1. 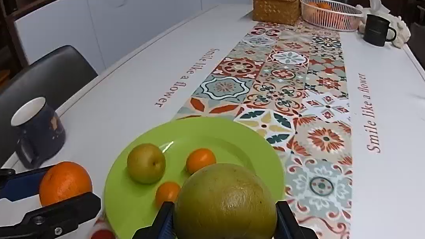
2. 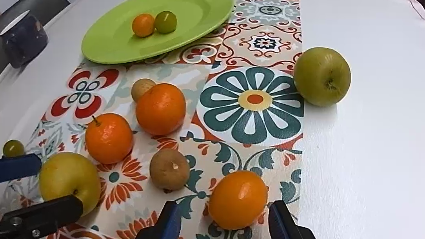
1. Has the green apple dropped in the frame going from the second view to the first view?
Yes
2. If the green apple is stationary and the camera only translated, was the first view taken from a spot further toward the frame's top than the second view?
Yes
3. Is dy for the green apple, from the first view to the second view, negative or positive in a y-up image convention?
Positive
